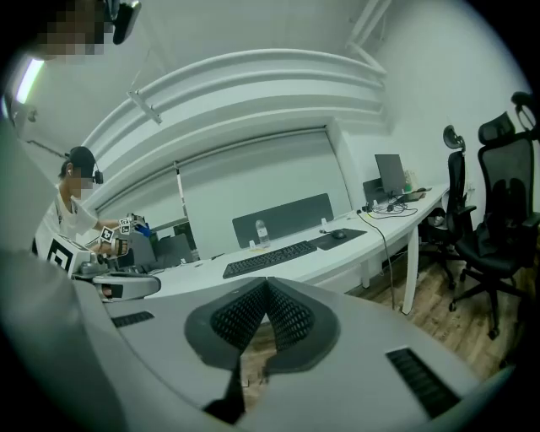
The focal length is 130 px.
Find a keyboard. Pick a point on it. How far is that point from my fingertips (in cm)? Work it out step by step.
Where the fingertips would meet: pixel (263, 273), depth ≈ 10.7 cm
Keyboard: pixel (276, 256), depth ≈ 57.7 cm
Forward = object depth − fingertip depth = 57.7 − 10.7 = 47.0 cm
Right of the fingertips ≈ 3.1 cm
Down from the fingertips ≈ 14.9 cm
Distance = √(forward² + right² + down²) = √(47.0² + 3.1² + 14.9²) = 49.4 cm
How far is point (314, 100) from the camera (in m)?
1.03
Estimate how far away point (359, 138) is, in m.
1.11
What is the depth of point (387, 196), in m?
1.04
